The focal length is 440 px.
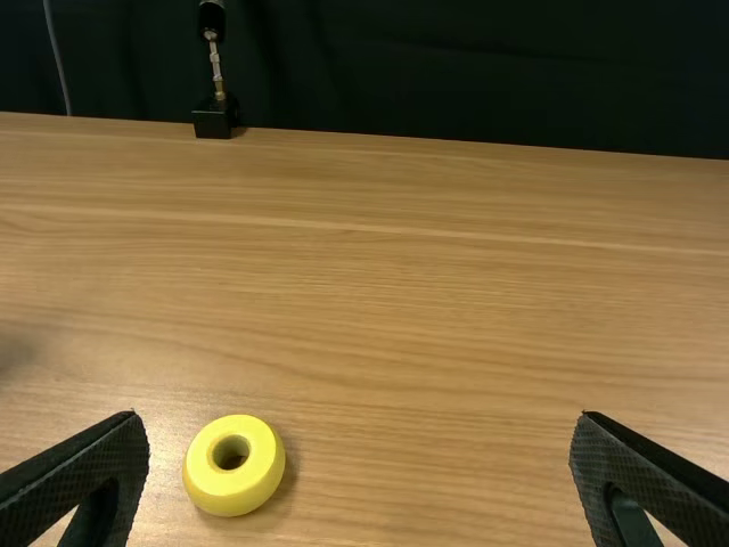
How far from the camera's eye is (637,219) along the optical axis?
0.448 meters

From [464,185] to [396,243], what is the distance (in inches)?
5.71

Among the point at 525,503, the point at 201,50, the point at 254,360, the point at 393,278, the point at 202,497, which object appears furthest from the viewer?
the point at 201,50

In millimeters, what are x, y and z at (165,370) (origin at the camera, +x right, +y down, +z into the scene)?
(-121, 60, 277)

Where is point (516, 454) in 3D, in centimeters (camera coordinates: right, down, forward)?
(8.7, 9.8, 24.1)

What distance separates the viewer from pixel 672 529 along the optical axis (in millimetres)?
65

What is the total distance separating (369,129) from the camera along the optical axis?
0.707 meters

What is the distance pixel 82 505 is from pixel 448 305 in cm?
28.1

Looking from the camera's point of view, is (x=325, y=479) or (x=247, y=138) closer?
(x=325, y=479)

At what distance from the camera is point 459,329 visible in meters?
0.315

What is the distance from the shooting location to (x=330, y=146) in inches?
22.10

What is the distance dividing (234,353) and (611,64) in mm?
619

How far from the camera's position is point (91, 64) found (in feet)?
2.296

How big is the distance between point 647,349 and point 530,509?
161 millimetres

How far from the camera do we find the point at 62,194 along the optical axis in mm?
445

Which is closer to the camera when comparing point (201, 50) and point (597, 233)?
point (597, 233)

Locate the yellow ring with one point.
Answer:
(207,484)

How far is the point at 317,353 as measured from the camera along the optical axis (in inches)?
11.53
